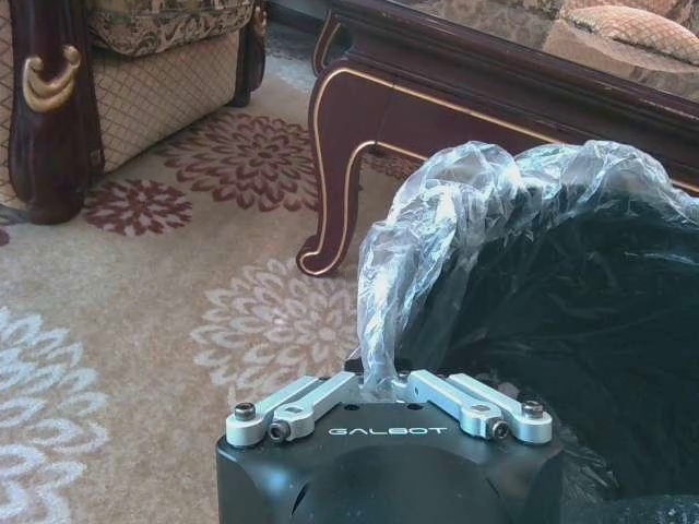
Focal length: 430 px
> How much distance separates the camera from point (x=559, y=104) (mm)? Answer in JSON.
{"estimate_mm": 589}
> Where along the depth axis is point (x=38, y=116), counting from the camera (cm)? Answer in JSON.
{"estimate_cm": 67.1}
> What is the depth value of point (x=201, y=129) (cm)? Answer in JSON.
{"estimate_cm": 124.9}
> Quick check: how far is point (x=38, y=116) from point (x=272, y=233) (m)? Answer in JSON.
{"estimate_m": 0.460}
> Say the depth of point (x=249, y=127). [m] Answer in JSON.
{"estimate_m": 1.348}
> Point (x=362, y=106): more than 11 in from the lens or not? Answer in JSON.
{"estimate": true}
